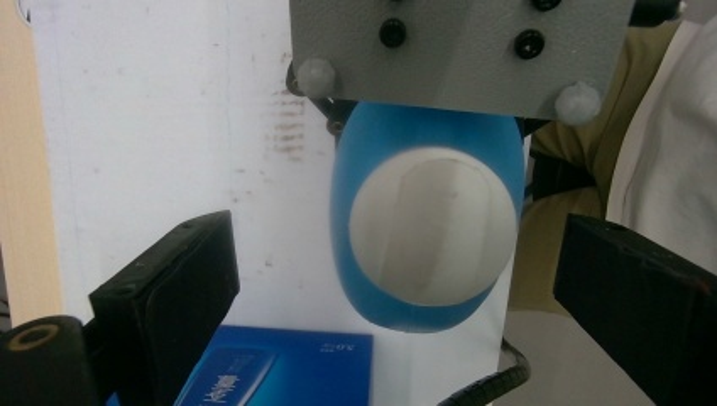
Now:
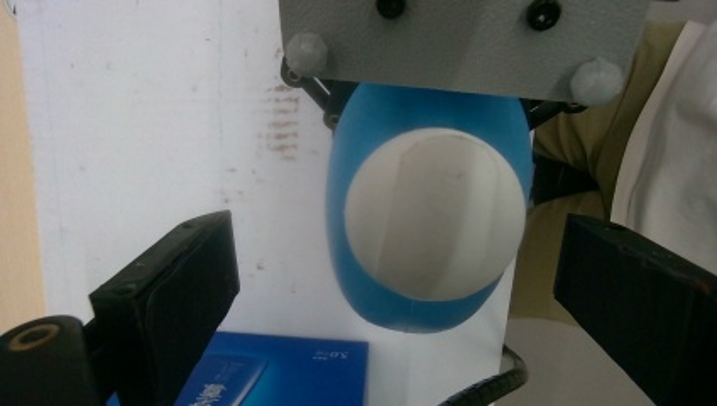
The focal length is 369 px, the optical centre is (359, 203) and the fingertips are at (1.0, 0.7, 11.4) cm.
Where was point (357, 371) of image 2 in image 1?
[363, 363]
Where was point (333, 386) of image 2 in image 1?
[341, 376]
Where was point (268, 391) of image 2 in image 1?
[278, 382]
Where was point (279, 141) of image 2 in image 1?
[286, 142]
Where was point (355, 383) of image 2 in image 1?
[362, 373]
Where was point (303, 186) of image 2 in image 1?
[309, 186]
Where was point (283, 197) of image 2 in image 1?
[290, 196]
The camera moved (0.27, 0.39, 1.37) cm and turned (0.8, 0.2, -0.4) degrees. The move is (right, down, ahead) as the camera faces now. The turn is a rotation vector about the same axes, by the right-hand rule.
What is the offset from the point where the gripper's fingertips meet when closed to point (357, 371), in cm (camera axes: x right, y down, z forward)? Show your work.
In image 1: (363, 363)
Lens distortion: small
Without the rotation = (363, 363) rotated by (-0.8, -0.2, 0.4) degrees = (361, 369)
Disparity in x = 361 - 357 = 4 px, too small to triangulate
Depth by eye ~ 33.9 cm
Right of the camera = (x - centre x) * depth / focal length = (357 - 359) * 33.9 / 369 = -0.2 cm
Down from the camera = (y - centre y) * depth / focal length = (371 - 203) * 33.9 / 369 = 15.4 cm
From the fingertips = (right, down, depth) - fingertips = (-0.2, 15.4, 33.9) - (1.0, 0.7, 11.4) = (-1.2, 14.7, 22.5) cm
Would closing now pinch that exact spot? no
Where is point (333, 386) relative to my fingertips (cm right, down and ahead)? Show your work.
In image 1: (341, 376)
Lens distortion: small
Without the rotation = (341, 376) rotated by (-0.8, -0.2, 0.4) degrees = (338, 382)
Disparity in x = 338 - 333 = 5 px, too small to triangulate
Depth by eye ~ 31.8 cm
Right of the camera = (x - centre x) * depth / focal length = (333 - 359) * 31.8 / 369 = -2.2 cm
Down from the camera = (y - centre y) * depth / focal length = (386 - 203) * 31.8 / 369 = 15.8 cm
From the fingertips = (right, down, depth) - fingertips = (-2.2, 15.8, 31.8) - (1.0, 0.7, 11.4) = (-3.2, 15.1, 20.4) cm
Would closing now pinch that exact spot? no
